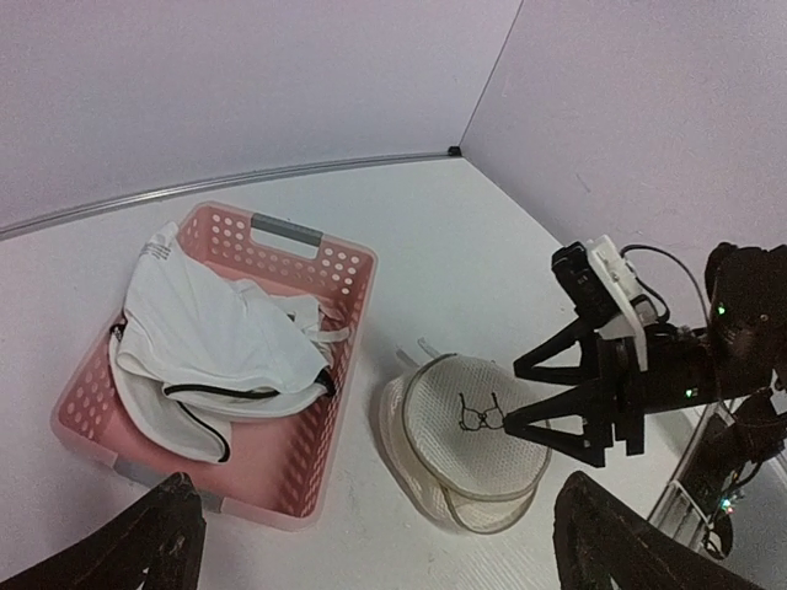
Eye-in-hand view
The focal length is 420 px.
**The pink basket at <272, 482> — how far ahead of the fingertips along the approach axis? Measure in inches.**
Roughly 6.4in ahead of the tips.

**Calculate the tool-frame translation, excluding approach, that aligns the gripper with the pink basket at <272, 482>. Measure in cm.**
You'd move 9.4cm left and 20.2cm down.

